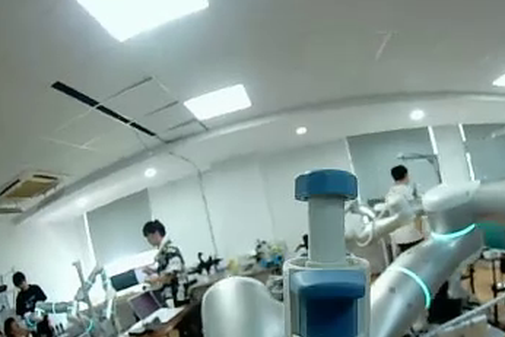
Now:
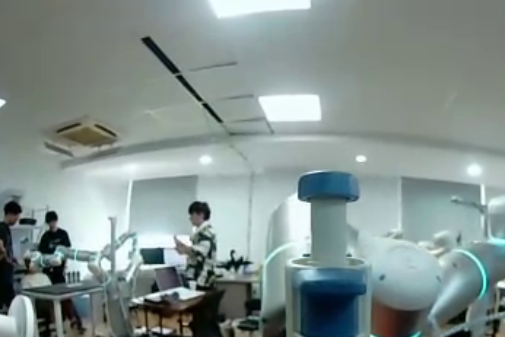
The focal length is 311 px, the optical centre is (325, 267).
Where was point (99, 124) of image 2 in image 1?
[38, 174]
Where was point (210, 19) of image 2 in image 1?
[113, 45]
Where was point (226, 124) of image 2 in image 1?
[160, 135]
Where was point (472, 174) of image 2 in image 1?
[416, 119]
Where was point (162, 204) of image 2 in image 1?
[121, 225]
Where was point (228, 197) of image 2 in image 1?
[182, 201]
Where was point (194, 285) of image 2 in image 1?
[172, 302]
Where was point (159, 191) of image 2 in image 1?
[115, 214]
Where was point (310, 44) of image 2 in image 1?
[220, 39]
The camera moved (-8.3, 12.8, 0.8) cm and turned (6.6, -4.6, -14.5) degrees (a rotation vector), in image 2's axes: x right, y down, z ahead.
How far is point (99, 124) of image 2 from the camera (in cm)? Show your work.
Same point in image 1: (38, 174)
Lens distortion: too large to triangulate
Depth ≈ 265.2 cm
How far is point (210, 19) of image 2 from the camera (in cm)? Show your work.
Same point in image 1: (113, 45)
Lens distortion: too large to triangulate
Depth ≈ 139.8 cm
